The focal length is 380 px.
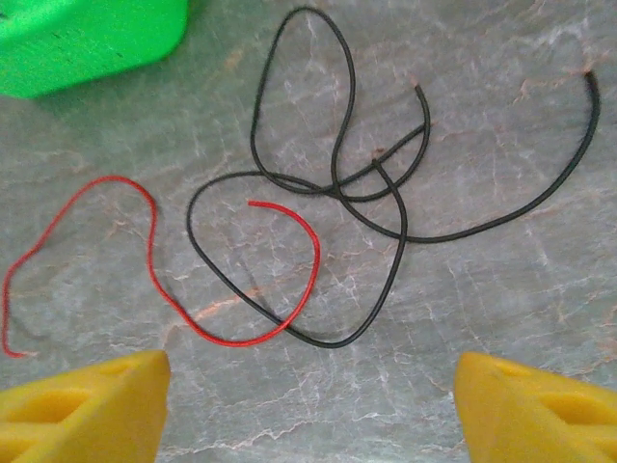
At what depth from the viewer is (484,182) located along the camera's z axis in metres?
0.20

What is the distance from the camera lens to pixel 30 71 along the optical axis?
0.27m

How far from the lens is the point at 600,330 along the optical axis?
17.7 cm

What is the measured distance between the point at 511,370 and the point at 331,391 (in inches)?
6.03

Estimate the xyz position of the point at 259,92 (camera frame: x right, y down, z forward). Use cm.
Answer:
(-3.6, -9.4, 25.9)

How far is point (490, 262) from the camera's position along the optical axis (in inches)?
7.78

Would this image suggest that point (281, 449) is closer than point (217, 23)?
Yes

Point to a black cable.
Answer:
(403, 236)

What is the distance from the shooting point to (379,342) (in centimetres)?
21.1

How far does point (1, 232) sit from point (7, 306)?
2.61 inches

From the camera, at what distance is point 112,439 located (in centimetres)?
6.8

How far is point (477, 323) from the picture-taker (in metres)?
0.20

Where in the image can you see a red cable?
[317, 253]

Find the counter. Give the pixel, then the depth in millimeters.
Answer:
(511,288), 192 millimeters

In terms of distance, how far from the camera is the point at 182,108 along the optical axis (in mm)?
282

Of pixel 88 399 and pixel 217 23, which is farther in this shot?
pixel 217 23

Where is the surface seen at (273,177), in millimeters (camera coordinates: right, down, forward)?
(-24, -31, 236)

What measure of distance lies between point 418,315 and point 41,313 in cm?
29.3

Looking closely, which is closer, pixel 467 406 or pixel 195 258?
pixel 467 406

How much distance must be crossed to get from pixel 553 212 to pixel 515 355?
0.246 feet
